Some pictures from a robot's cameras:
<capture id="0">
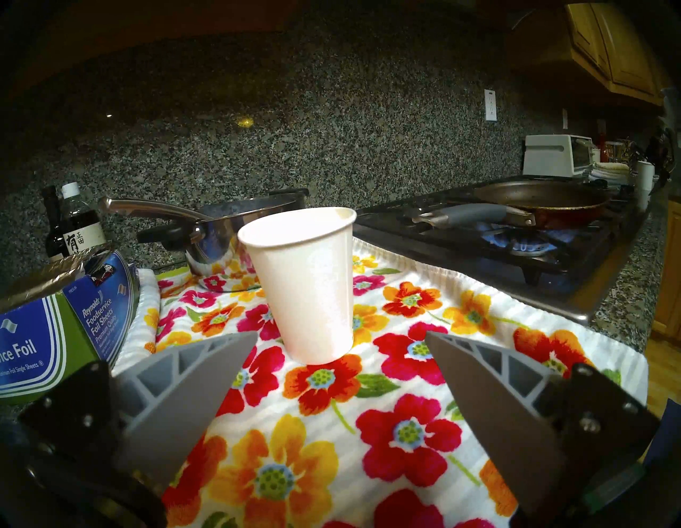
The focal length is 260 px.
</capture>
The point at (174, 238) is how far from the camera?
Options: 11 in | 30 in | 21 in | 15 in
11 in
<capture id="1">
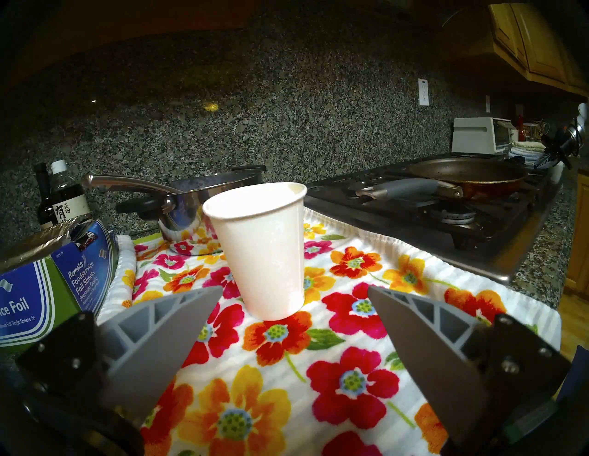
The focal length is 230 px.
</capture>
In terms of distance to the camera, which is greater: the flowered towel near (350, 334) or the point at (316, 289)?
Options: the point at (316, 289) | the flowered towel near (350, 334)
the point at (316, 289)
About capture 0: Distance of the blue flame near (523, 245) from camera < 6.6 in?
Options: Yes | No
No
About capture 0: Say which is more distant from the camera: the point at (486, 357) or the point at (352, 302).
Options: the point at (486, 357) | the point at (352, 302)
the point at (352, 302)
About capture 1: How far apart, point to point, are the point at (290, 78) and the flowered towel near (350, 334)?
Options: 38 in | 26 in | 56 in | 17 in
26 in
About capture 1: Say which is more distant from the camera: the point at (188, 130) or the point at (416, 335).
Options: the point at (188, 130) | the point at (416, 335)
the point at (188, 130)
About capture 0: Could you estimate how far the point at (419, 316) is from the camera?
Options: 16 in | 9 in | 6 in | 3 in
9 in
